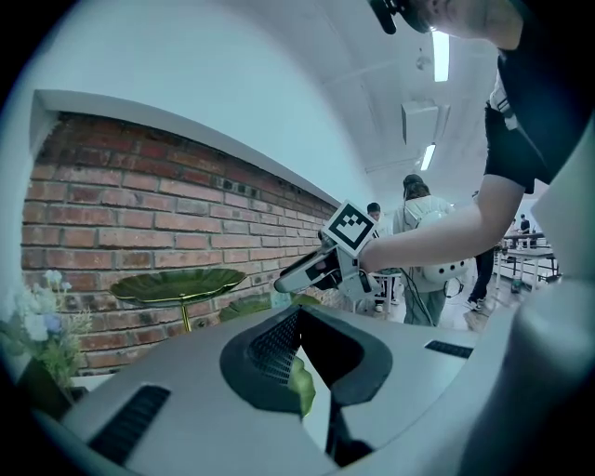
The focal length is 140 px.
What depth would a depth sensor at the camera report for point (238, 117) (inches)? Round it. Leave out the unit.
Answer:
16
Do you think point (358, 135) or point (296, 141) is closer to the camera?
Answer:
point (296, 141)
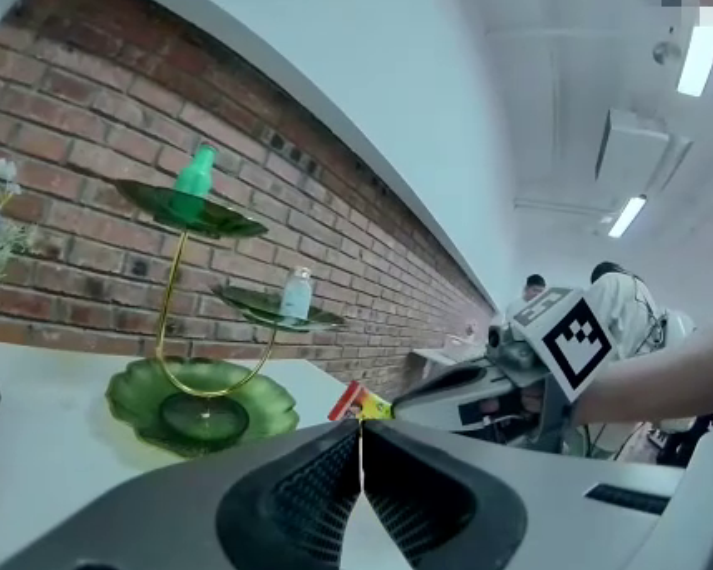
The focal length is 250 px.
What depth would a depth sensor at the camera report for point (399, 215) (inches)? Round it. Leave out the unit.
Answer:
46
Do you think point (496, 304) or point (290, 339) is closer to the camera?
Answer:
point (290, 339)
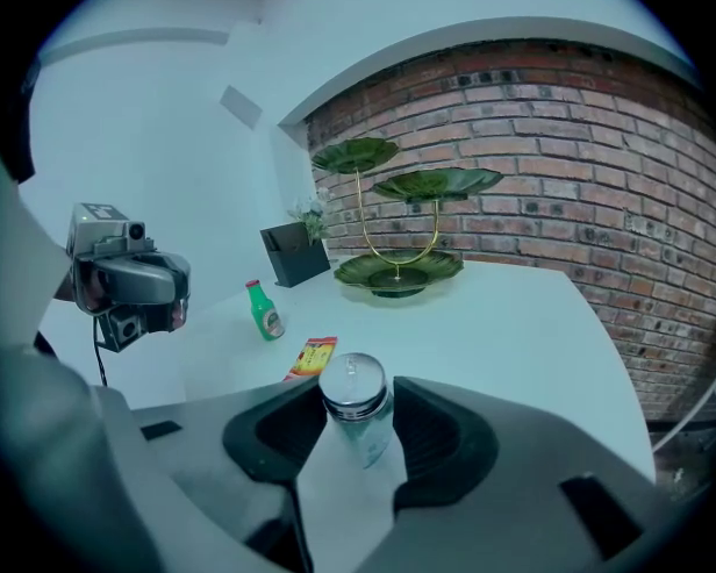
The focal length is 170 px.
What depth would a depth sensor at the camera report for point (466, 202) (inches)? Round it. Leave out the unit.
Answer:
18
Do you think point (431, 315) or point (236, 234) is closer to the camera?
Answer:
point (431, 315)
